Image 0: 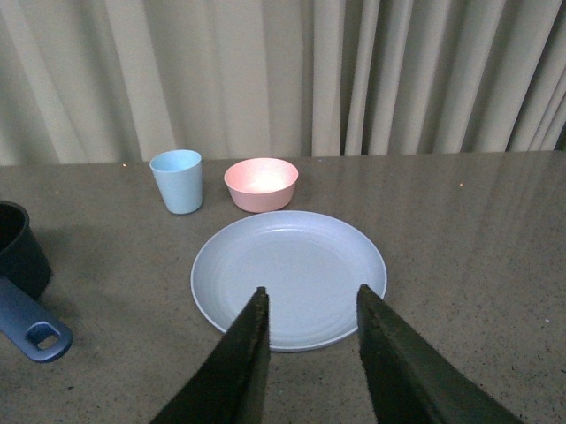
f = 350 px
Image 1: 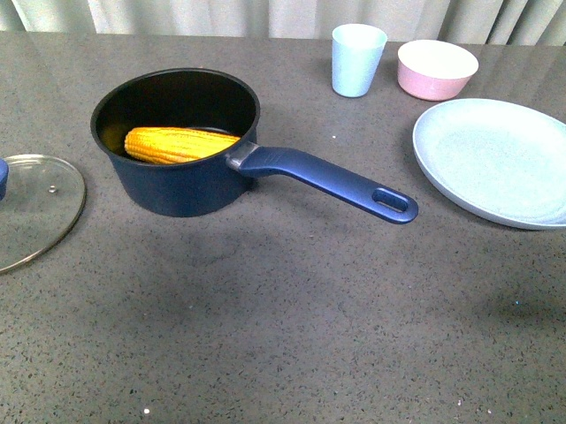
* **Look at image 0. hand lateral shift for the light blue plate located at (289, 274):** left 1 mm
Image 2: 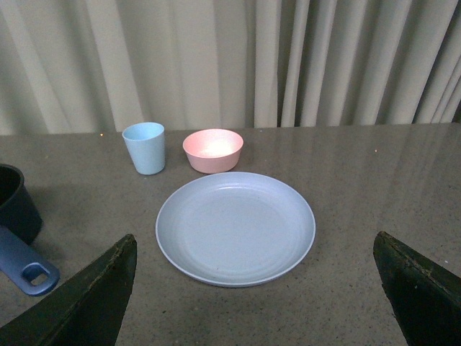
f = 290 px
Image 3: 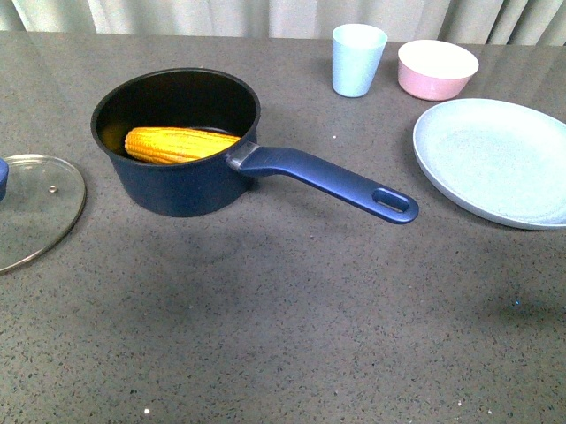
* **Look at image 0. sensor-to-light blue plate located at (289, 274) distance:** 433 mm
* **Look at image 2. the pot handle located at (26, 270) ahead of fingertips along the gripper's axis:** 110 mm
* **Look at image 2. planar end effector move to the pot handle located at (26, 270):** left 201 mm, down 141 mm
